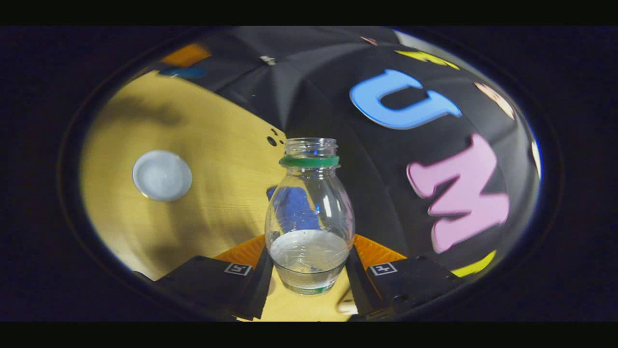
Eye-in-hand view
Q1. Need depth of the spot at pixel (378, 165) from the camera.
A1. about 455 millimetres

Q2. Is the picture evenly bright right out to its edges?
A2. No, the edges and corners fall away into near-black around a brighter oval view.

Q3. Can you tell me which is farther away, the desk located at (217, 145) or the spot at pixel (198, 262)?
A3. the desk located at (217, 145)

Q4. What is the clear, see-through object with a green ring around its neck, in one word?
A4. Bottle

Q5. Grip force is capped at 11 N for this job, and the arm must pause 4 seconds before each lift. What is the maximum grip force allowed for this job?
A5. The grip force is capped at 11 N.

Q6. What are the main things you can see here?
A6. Bottle, gripper jaws, white round object, wooden surface, colourful letters

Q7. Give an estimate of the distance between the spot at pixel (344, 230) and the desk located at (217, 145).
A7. about 331 millimetres

